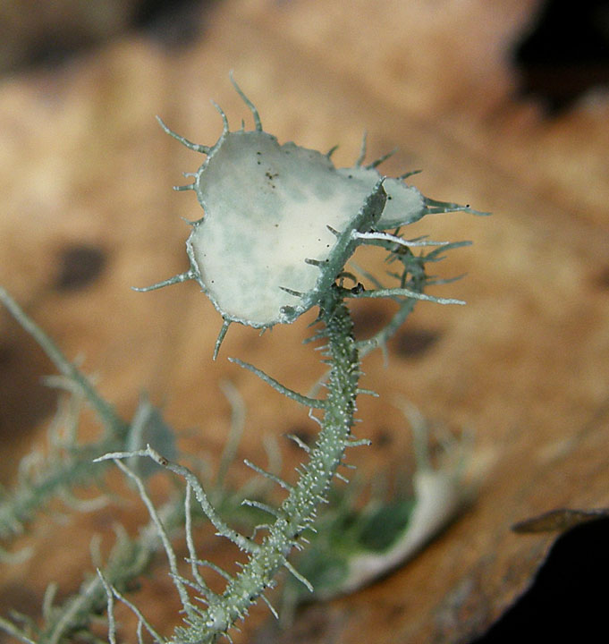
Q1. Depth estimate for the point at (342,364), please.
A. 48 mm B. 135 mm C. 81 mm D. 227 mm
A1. A.

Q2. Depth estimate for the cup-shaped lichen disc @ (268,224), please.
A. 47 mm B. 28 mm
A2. A.

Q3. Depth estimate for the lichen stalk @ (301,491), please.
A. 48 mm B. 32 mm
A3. A.

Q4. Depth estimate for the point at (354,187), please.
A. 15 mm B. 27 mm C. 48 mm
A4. C.

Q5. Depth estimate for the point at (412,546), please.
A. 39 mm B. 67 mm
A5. B.

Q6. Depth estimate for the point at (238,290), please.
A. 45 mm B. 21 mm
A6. A.

